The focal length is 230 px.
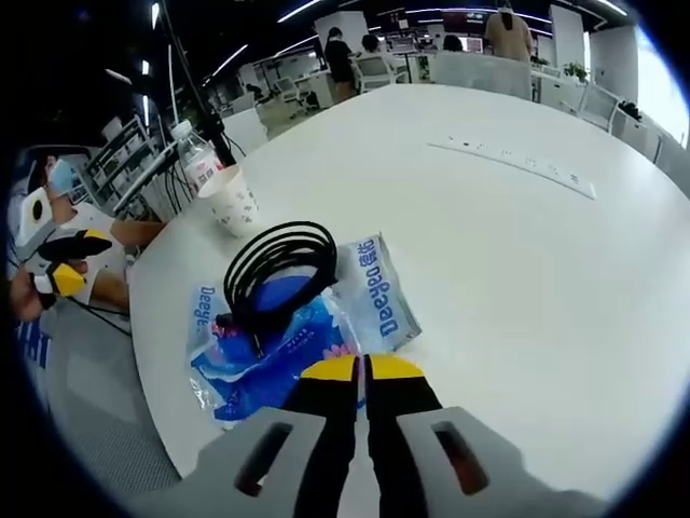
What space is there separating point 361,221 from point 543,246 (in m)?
0.198

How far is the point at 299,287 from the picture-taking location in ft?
0.624

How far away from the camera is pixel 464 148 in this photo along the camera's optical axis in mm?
310

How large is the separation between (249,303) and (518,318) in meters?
0.221

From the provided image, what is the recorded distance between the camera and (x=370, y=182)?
293 millimetres

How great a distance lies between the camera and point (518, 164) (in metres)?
0.260

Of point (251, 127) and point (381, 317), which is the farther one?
point (251, 127)

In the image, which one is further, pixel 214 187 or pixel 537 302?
pixel 214 187

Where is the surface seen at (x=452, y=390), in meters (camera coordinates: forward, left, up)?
(0.122, -0.065, -0.092)

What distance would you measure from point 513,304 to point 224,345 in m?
0.236

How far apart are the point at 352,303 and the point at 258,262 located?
0.106m

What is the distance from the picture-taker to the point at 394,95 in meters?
0.644

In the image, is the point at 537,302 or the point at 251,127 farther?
the point at 251,127

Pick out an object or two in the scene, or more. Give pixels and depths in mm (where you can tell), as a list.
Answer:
- blue packet (292, 329): 133 mm
- cup (230, 202): 238 mm
- long white strip (511, 166): 259 mm
- coiled black cable (278, 271)

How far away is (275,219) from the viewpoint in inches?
11.40

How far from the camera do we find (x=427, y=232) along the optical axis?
0.707ft

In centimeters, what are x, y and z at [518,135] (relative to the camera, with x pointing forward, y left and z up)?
(32.3, -32.5, 23.4)

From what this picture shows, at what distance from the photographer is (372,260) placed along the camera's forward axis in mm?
184
